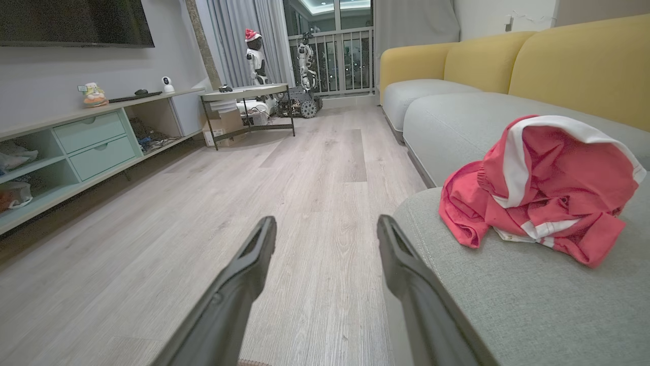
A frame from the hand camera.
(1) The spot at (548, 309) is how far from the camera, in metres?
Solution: 0.251 m from the camera.
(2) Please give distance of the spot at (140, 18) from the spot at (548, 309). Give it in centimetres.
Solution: roughly 306.5 cm
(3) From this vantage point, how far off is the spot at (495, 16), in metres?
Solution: 2.301 m, roughly.
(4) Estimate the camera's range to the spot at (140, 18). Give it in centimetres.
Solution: About 215.0 cm.
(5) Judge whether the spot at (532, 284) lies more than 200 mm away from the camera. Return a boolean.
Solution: True
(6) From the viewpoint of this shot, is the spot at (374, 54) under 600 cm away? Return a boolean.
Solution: True
